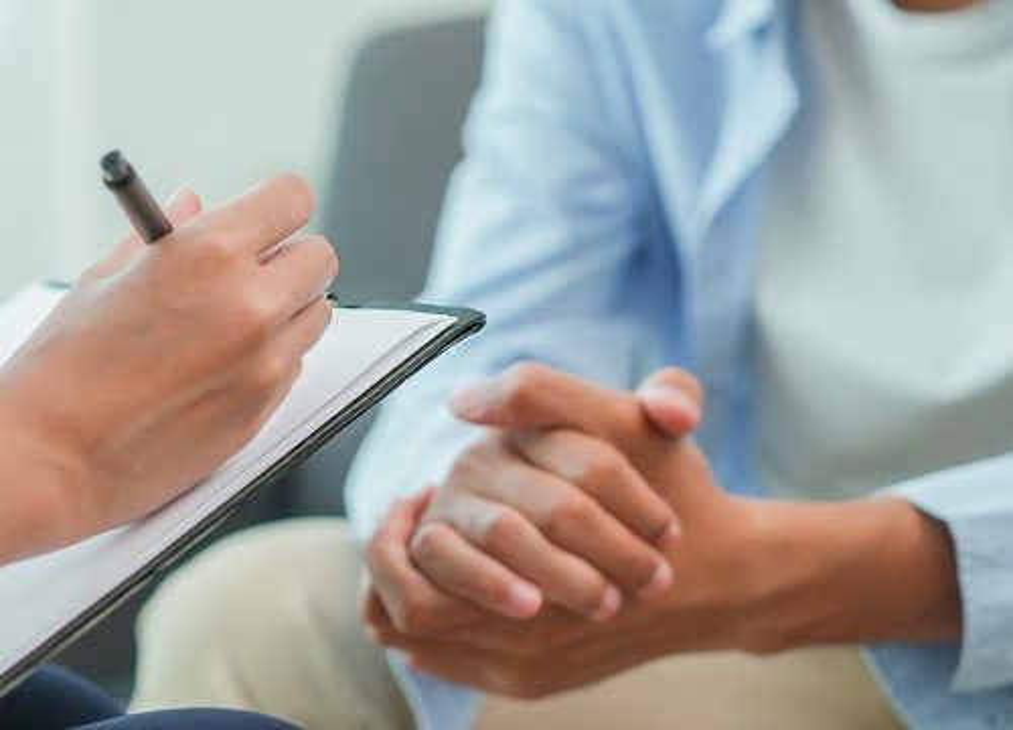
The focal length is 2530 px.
[INFO] the black pen depth estimate: 0.96m
[INFO] the spot at (596, 556) depth estimate: 1.24m
[INFO] the spot at (750, 260) to the black pen seen at (134, 197) dist: 0.53m
